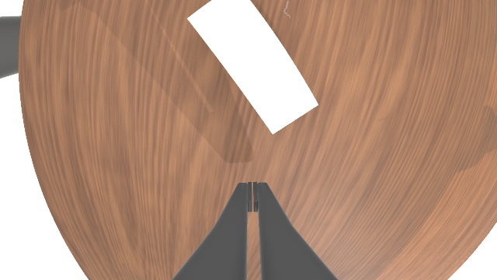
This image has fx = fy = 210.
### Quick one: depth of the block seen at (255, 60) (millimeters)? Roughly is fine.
84

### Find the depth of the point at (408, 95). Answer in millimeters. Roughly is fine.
119

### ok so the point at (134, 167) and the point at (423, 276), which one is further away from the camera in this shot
point at (423, 276)

